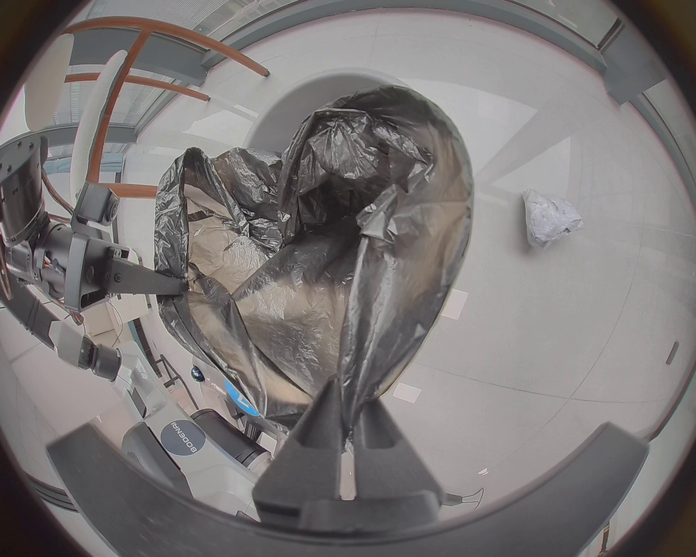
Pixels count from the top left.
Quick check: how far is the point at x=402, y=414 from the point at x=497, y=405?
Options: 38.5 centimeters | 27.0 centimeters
27.0 centimeters
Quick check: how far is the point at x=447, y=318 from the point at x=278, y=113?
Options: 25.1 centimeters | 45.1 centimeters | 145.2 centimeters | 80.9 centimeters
45.1 centimeters
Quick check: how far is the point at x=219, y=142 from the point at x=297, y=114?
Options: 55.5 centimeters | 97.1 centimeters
55.5 centimeters
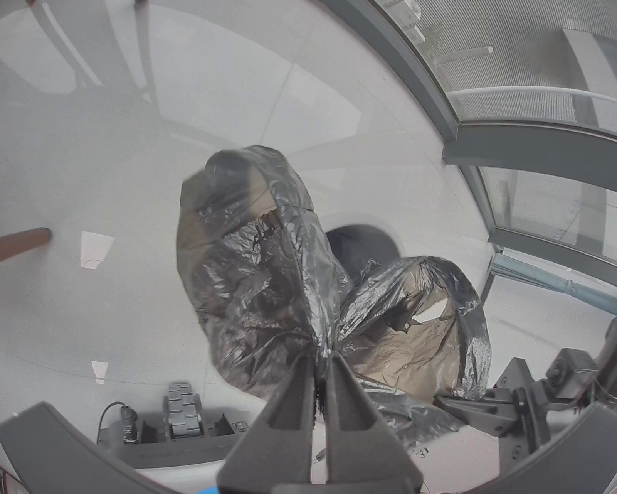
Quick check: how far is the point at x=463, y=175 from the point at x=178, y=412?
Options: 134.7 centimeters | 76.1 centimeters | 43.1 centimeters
134.7 centimeters
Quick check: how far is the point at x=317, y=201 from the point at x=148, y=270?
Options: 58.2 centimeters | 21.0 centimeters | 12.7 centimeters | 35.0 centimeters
35.0 centimeters
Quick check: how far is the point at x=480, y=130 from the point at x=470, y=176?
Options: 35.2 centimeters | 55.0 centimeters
35.2 centimeters
